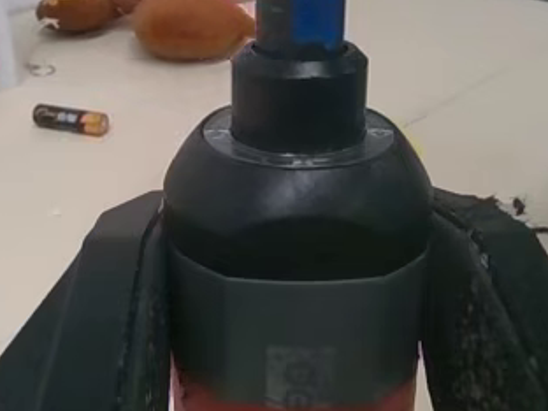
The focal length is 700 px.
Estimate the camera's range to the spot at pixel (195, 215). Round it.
~3 in
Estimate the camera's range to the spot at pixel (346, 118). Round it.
~3 in
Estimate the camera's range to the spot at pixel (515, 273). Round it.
~3 in
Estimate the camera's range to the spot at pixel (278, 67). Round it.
~3 in
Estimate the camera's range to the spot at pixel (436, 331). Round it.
~3 in
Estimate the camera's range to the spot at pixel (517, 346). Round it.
~3 in
